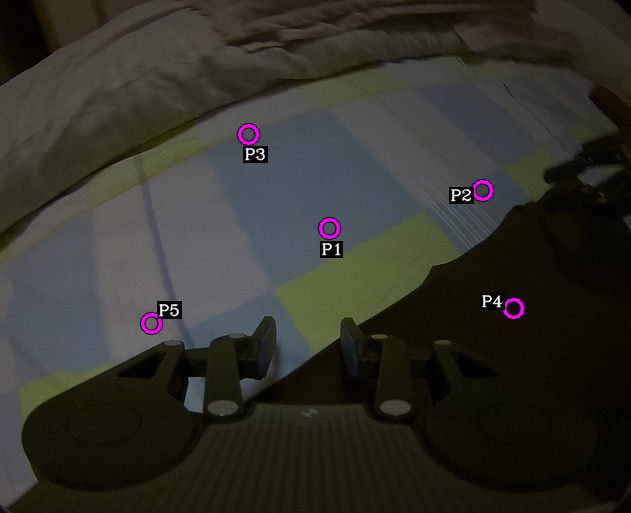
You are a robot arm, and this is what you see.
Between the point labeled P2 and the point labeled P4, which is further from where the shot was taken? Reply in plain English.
That's the point labeled P2.
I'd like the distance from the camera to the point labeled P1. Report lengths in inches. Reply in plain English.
I'd estimate 9.0 inches.
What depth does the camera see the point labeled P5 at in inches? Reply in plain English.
Roughly 7.3 inches.
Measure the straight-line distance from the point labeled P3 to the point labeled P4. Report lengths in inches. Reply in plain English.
I get 11.2 inches.
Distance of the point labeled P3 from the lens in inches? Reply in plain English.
I'd say 10.8 inches.
